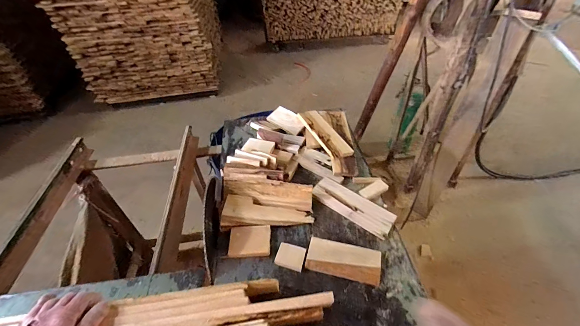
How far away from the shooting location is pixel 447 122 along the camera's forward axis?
1.24m

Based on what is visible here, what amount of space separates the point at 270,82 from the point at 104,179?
1562mm

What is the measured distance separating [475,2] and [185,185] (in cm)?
115.3

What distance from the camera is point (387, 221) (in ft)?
2.04

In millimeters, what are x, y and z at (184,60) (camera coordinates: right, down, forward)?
(-833, -805, 2154)

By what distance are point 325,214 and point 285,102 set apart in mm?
1796

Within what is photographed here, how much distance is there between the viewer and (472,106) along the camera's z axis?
1.15m

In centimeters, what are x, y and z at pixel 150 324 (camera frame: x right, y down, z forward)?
(-22.8, 26.3, 44.6)

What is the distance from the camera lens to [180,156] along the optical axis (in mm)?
894

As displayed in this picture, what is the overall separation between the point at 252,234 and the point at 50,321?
0.35 m

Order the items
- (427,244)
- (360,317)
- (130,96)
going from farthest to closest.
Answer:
(130,96) > (427,244) > (360,317)

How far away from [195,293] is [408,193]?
1.41 meters

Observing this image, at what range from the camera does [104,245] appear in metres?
1.10

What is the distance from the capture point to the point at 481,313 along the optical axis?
3.718 ft

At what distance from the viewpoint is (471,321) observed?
3.750 ft

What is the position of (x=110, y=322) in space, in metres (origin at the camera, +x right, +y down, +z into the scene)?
(-0.294, 0.261, 0.449)

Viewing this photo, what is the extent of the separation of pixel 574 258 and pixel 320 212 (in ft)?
4.96

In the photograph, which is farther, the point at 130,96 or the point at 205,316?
the point at 130,96

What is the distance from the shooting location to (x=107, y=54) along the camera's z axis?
201.9 centimetres

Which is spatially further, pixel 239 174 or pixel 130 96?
pixel 130 96

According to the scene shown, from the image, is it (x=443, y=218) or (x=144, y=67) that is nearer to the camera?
(x=443, y=218)

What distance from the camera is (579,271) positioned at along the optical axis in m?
1.30

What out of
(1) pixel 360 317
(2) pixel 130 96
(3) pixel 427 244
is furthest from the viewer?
(2) pixel 130 96
